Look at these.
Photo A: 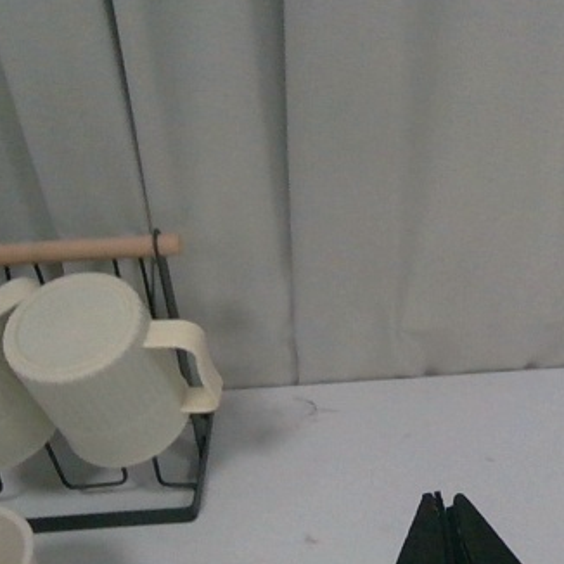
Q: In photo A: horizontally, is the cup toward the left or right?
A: left
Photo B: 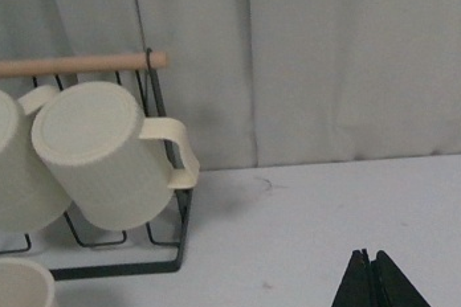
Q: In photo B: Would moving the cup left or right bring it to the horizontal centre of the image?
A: right
